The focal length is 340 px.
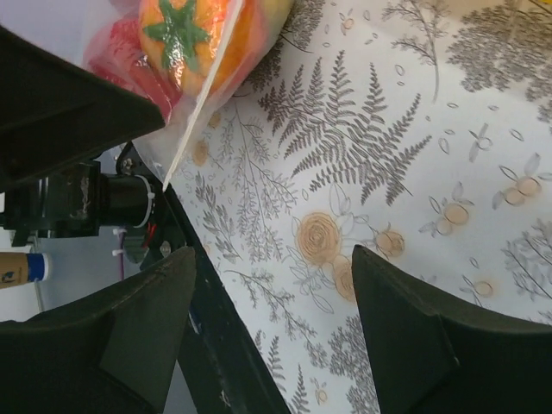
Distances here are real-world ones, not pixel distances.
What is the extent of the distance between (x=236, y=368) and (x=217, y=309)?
0.191 feet

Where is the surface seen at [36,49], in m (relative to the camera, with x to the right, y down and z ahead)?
(-0.101, -0.068, 0.141)

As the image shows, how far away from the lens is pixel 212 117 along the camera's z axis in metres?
0.350

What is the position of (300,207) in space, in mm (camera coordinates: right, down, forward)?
(19, -3, 270)

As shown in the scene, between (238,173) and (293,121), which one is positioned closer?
(293,121)

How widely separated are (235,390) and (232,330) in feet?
0.177

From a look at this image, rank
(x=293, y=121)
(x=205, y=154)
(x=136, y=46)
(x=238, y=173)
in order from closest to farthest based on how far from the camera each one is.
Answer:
(x=136, y=46), (x=293, y=121), (x=238, y=173), (x=205, y=154)

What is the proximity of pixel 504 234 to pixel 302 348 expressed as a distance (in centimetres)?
16.4

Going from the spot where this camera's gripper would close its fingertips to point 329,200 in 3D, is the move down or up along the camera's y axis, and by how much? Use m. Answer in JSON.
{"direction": "up", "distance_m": 0.027}

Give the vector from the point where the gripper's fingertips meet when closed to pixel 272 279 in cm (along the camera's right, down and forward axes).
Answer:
(-0.2, 3.9, 13.9)

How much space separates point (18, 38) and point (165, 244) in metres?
0.281

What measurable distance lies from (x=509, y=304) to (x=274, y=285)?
16.6 centimetres

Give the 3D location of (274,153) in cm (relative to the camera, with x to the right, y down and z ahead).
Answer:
(-0.1, -4.9, 29.1)

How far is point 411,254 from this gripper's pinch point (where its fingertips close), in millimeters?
106

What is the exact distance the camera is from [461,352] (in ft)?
0.201

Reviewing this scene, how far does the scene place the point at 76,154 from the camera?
0.162 meters

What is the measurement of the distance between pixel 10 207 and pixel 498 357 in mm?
372

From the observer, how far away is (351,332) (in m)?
0.236

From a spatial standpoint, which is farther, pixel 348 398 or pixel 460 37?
pixel 348 398

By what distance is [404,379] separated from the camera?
88 millimetres

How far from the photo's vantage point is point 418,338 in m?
0.080

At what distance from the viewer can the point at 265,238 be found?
295 mm

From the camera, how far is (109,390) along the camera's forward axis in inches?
2.91

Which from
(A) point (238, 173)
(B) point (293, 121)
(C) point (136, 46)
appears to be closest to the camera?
(C) point (136, 46)

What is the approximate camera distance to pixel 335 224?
0.248 meters

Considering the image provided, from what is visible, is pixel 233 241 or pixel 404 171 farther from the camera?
pixel 233 241

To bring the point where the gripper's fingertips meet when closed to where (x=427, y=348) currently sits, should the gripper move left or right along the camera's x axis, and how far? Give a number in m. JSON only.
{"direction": "right", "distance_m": 0.035}
